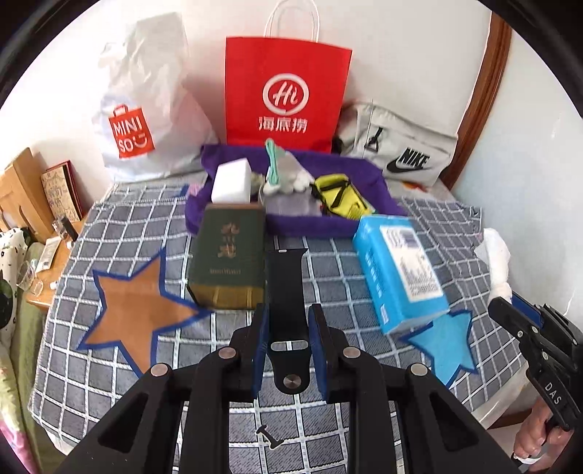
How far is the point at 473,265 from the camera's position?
1.137ft

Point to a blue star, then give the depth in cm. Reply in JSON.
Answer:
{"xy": [448, 343], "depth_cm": 24.6}

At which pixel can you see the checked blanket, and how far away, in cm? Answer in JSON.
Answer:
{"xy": [109, 365], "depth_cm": 17.9}

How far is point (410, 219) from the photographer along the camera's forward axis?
39.7 cm

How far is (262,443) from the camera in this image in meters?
0.165

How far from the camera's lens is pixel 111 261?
0.259 m

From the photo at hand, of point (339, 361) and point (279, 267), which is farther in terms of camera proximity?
point (279, 267)

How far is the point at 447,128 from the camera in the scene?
1.660 ft

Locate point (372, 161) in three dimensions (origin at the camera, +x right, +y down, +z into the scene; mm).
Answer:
(191, -208, 455)

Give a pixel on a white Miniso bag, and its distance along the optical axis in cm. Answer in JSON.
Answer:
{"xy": [142, 106], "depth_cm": 23.5}

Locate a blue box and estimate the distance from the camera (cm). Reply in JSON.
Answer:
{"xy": [397, 270], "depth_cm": 24.7}

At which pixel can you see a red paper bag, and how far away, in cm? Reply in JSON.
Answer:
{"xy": [288, 91], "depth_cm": 33.3}

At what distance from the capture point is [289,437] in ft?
0.565

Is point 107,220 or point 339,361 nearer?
point 339,361

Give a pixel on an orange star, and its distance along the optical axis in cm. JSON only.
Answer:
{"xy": [135, 310], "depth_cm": 22.8}

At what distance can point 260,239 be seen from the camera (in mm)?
247

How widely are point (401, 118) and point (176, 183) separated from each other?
0.495 metres

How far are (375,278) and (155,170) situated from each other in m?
0.418

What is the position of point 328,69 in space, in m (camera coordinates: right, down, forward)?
(0.074, -0.334, 0.300)

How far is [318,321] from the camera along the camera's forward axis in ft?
0.336

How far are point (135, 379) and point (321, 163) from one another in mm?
488

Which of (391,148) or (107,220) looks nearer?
(107,220)

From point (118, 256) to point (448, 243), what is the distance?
0.602m
